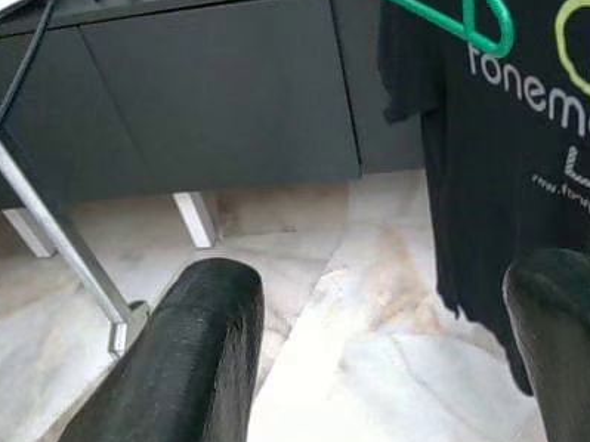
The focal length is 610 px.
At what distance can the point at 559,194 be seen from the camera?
0.475m

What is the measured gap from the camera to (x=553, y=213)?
1.617 feet

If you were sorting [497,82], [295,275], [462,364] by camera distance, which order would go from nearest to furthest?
[497,82], [462,364], [295,275]

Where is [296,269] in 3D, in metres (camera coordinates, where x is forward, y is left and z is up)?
(1.194, -0.003, -0.096)

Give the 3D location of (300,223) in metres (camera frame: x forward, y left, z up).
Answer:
(1.289, -0.013, -0.006)

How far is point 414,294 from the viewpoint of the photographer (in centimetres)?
107.6

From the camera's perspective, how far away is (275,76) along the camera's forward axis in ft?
3.015

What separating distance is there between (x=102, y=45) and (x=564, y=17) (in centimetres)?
72.4

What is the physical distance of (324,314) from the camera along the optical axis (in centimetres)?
109.3

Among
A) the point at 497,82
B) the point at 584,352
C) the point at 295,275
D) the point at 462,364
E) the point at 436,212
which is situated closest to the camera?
the point at 584,352

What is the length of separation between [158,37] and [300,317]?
52.4 centimetres

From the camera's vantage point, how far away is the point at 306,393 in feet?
3.207

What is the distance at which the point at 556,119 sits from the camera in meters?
0.438

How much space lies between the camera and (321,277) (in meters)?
1.161

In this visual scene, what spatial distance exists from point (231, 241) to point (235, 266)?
1210 mm

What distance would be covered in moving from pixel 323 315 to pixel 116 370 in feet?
3.366

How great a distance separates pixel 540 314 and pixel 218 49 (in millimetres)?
873

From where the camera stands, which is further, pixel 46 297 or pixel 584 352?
pixel 46 297

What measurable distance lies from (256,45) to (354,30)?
0.473 ft

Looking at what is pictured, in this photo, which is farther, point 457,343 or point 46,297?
point 46,297

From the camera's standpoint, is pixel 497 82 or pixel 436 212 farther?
pixel 436 212

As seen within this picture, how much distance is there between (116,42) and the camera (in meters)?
0.928

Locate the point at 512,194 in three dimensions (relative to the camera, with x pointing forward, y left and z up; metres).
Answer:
(0.544, -0.200, 0.025)
